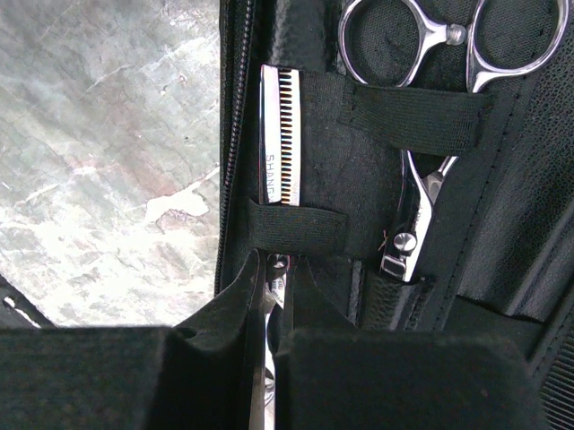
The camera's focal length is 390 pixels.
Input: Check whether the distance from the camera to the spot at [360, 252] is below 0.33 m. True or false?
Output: True.
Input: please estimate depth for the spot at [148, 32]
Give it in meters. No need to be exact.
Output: 0.13 m.
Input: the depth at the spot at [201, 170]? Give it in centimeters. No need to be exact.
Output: 15 cm.
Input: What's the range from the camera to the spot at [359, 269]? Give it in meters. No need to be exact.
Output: 0.15 m.
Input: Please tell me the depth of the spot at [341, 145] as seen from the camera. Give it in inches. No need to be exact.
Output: 5 in.
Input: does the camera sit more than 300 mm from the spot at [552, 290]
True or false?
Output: False.
